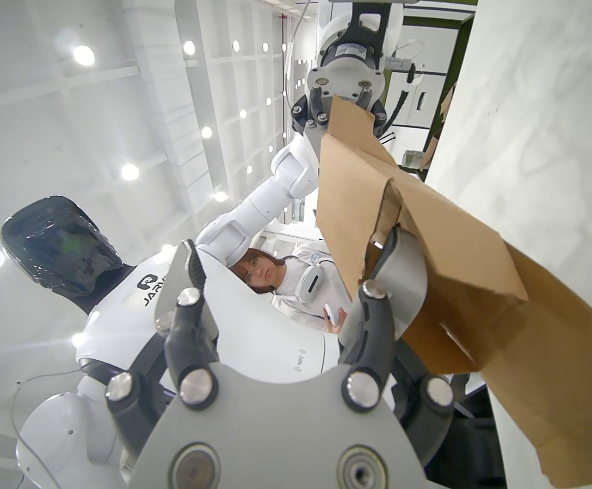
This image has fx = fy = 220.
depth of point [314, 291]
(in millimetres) Approximately 913 mm.
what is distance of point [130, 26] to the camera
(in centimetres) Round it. 334 cm, roughly.
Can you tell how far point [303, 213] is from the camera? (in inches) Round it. 243 in.
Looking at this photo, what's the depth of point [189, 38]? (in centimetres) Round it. Close to 414 cm.
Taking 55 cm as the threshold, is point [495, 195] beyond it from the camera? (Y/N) N
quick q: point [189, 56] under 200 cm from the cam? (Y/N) N
